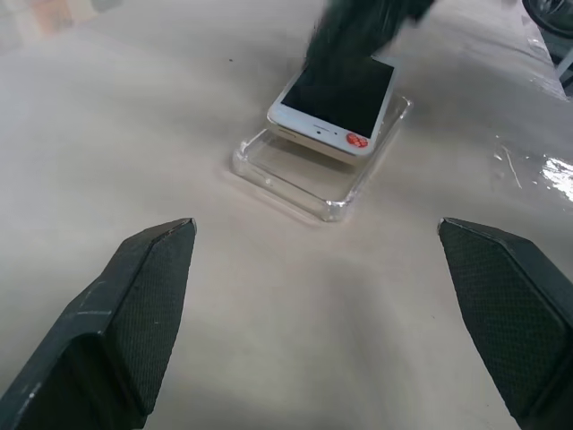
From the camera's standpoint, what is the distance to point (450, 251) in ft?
0.31

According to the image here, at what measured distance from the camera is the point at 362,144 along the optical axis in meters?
0.17

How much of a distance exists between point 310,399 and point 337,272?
0.05 meters

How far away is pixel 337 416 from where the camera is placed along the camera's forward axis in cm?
9.9

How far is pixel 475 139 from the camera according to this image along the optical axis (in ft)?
0.70

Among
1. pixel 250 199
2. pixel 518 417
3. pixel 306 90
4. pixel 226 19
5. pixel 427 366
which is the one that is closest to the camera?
pixel 518 417

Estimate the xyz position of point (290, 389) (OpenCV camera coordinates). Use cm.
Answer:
(0.1, 5.1, 10.3)

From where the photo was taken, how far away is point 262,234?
5.56 inches

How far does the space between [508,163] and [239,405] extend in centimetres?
19.5

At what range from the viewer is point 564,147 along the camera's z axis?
22.4 cm

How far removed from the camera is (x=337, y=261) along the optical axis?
13.8 cm

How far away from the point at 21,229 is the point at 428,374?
0.481 feet

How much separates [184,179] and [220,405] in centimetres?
9.3

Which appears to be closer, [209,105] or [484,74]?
[209,105]

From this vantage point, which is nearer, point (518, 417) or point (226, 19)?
point (518, 417)

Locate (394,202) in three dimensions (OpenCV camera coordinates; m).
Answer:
(0.051, -0.006, 0.166)

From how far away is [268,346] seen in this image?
11.0 cm

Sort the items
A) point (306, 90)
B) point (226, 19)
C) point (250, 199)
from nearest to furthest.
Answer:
point (250, 199)
point (306, 90)
point (226, 19)

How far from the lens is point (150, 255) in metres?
0.07

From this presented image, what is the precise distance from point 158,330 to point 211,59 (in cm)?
19.4

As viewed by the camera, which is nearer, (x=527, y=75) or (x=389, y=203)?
(x=389, y=203)

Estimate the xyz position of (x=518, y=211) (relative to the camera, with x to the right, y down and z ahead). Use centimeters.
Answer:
(11.7, -0.2, 17.6)

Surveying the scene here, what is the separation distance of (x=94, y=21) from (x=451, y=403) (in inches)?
11.45
